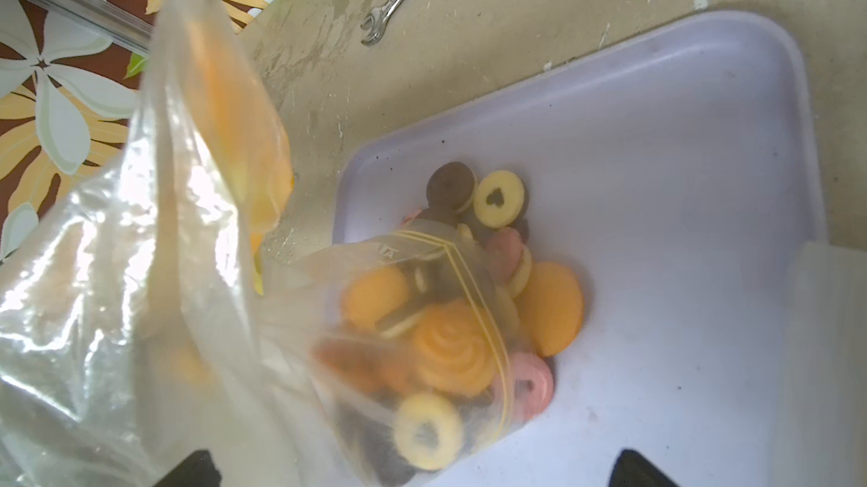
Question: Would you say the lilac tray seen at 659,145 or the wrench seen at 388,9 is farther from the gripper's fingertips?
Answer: wrench

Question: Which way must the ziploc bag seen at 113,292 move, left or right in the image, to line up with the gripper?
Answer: right

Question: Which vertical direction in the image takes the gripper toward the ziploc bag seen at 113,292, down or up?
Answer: up

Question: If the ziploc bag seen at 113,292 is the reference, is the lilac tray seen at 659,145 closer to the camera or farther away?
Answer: farther

